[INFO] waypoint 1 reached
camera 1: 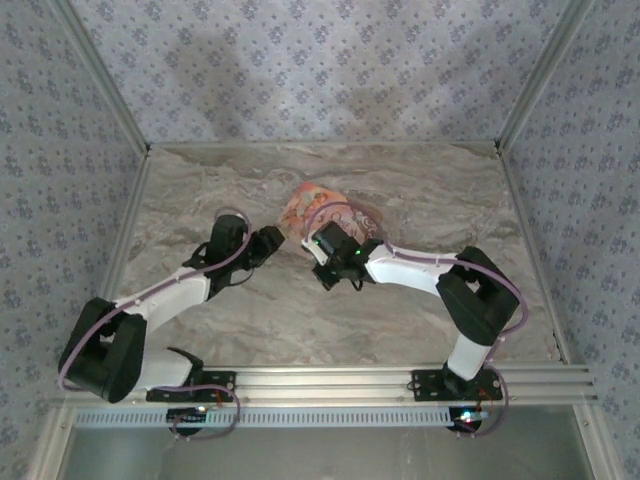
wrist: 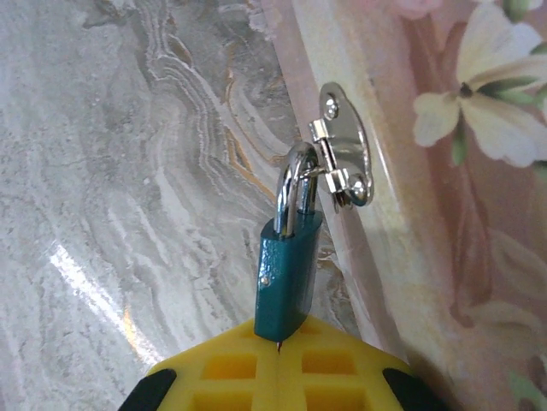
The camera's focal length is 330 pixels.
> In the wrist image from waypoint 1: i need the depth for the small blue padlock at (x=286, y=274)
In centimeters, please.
It's 7.0 centimetres away.
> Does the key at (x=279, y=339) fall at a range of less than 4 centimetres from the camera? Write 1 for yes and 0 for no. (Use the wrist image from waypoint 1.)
0
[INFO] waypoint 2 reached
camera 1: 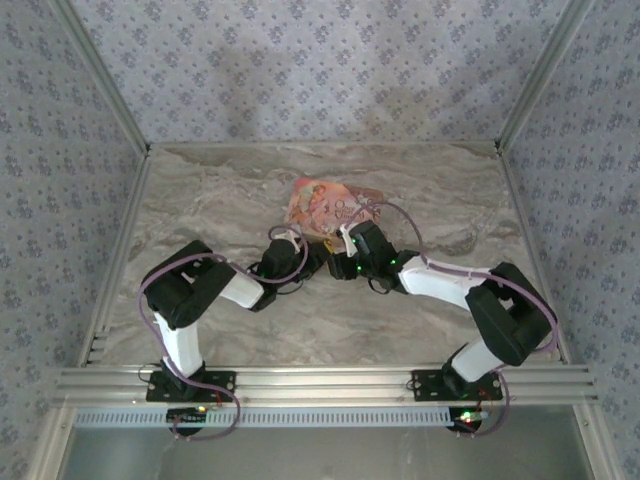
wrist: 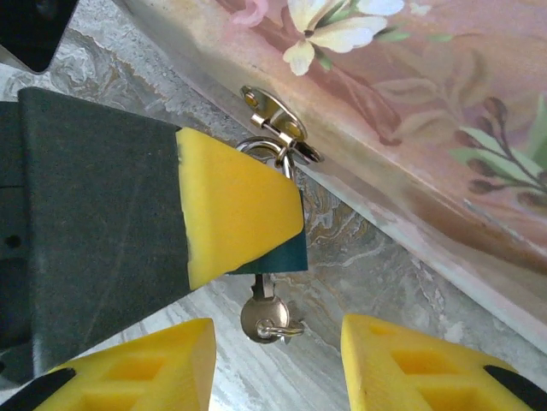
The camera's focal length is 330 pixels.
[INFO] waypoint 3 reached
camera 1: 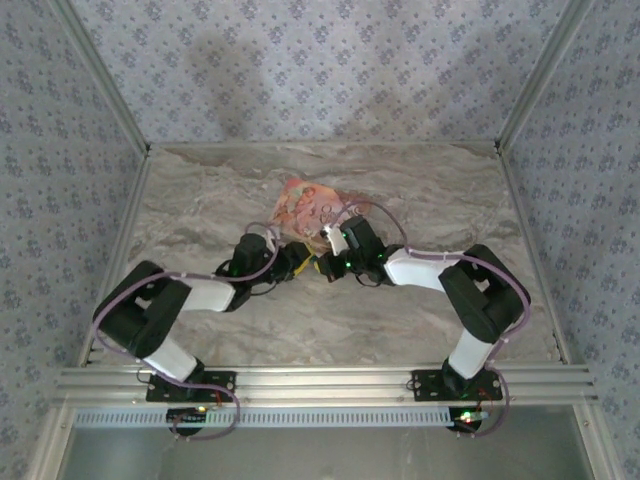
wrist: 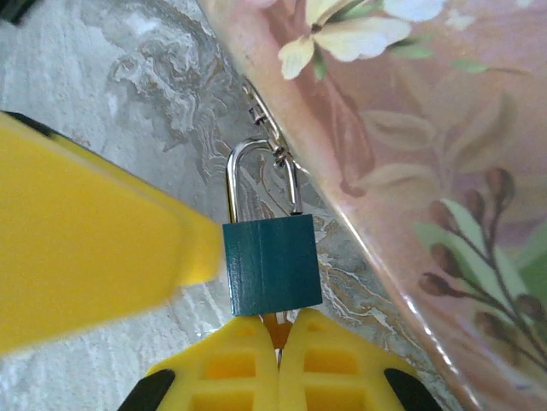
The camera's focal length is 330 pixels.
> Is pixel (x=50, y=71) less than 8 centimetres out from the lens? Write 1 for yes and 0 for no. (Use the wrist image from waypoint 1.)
0
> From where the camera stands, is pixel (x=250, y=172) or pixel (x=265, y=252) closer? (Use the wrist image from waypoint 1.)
Closer: pixel (x=265, y=252)
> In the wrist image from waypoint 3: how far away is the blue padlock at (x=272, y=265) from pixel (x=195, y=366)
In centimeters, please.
Straight line: 3.1 centimetres.
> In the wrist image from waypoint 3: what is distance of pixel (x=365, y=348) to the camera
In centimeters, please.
Roughly 7.1 centimetres.
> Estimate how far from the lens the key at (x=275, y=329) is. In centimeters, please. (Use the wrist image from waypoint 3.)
Maybe 8.3 centimetres.
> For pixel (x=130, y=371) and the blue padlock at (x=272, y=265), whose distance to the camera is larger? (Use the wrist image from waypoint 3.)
The more distant is pixel (x=130, y=371).
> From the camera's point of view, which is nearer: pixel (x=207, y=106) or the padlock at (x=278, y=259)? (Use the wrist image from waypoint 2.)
The closer one is the padlock at (x=278, y=259).
